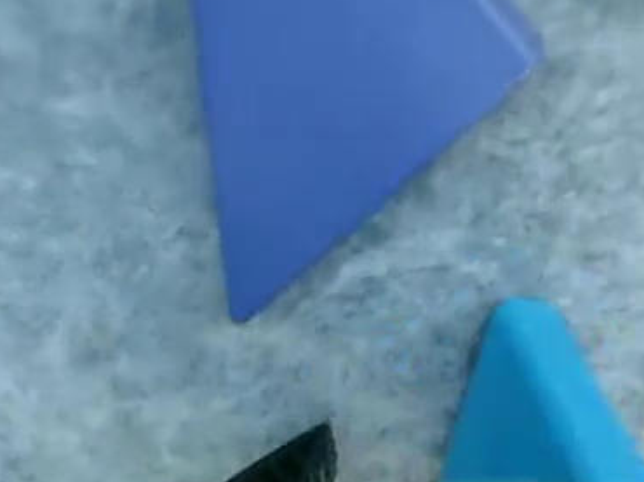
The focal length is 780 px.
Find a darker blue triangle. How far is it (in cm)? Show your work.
Pixel: (357, 37)
Opposite edges: (207, 118), (518, 80)
Size in the image = √((518 - 207)² + (118 - 80)²) = 313 px
Real size ≈ 3.0 cm
Depth = focal length · real size / size in the image = 780 · 3.0 / 313 = 7.5 cm
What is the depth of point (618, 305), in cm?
9.9
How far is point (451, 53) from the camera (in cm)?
7.3
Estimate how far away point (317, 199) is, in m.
0.082
